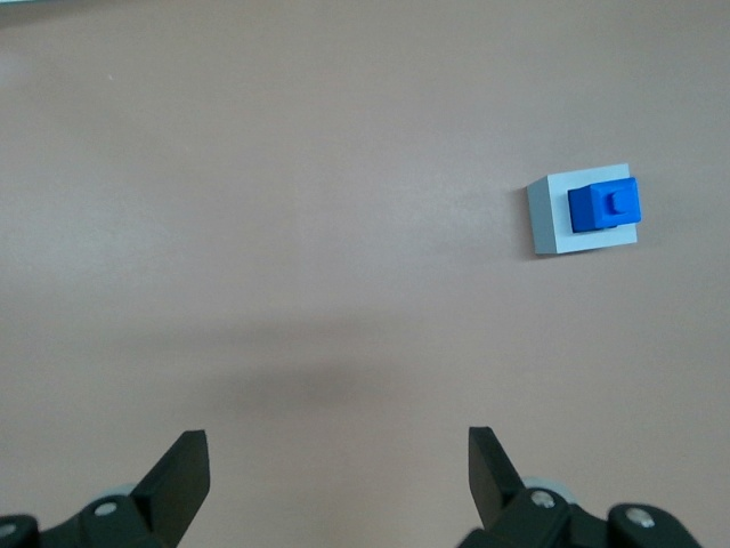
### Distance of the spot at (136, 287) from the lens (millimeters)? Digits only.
610

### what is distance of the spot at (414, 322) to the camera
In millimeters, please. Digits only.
592

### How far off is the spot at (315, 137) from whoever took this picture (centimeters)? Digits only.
59.0

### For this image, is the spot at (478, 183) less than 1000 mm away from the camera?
Yep

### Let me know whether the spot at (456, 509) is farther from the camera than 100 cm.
Nope

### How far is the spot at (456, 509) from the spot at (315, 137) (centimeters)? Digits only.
54.1

